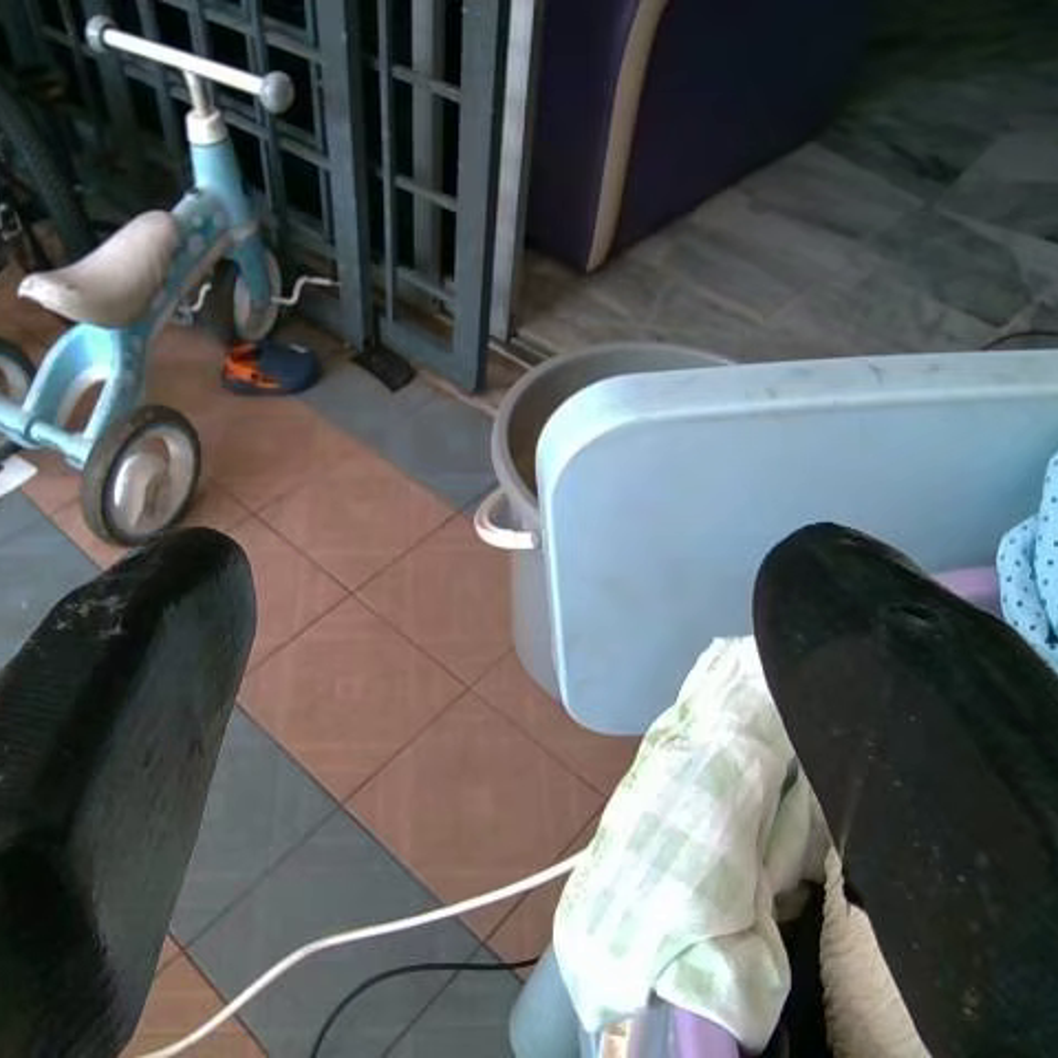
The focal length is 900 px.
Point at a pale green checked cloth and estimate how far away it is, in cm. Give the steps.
Location: (713, 832)
Edge pixels: (605, 814), (820, 880)
Size in the image = √((820 - 605)² + (880 - 814)²) = 225 px
Real size ≈ 6.9 cm
Distance from the camera = focal length · real size / size in the image = 900 · 6.9 / 225 = 27.6 cm
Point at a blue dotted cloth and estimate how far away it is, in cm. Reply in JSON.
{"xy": [1054, 556], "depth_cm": 30.3}
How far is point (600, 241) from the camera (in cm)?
138.4
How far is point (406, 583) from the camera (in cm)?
104.4
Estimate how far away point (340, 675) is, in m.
0.972
